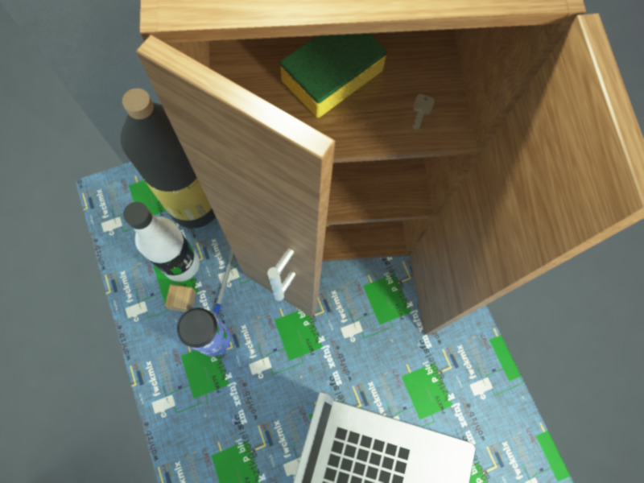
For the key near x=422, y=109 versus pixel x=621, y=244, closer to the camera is the key near x=422, y=109.
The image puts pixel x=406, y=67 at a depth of 0.52 m.
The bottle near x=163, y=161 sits 0.63 m from the camera.
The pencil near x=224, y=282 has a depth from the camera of 0.82 m.
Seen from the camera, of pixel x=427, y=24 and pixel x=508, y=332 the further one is pixel x=508, y=332.
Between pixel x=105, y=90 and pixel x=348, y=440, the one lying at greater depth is pixel x=105, y=90.
